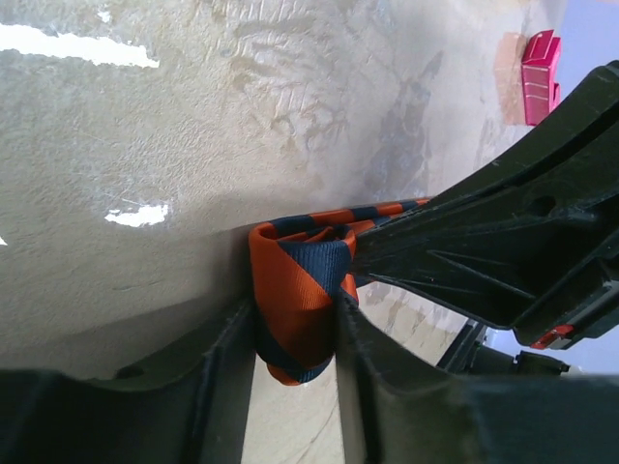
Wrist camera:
How far would I have to move to get from the spot at x=348, y=206 to the spot at x=53, y=281 in a straight line? Measure in centimetres. Roughly is fine. -> 14 cm
Which is more close to camera, the spot at x=147, y=64 or the spot at x=247, y=270? -> the spot at x=147, y=64
Estimate the distance from the camera to the spot at x=348, y=206. Measure in centimetres. Roughly is fine. -> 20 cm
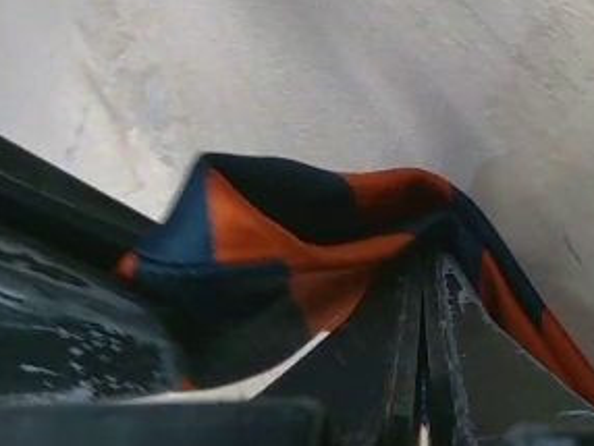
How far would I have to move to get from the spot at x=551, y=312 to the spot at x=208, y=123 in a straight line? Measure in centimetres. Roughly is fine. -> 11 cm
Which is more close to camera, the spot at x=287, y=96 or the spot at x=482, y=110? -> the spot at x=482, y=110
Estimate the distance from the camera to the spot at x=175, y=21. Measure in centimetres. Roughly is fine. -> 22 cm
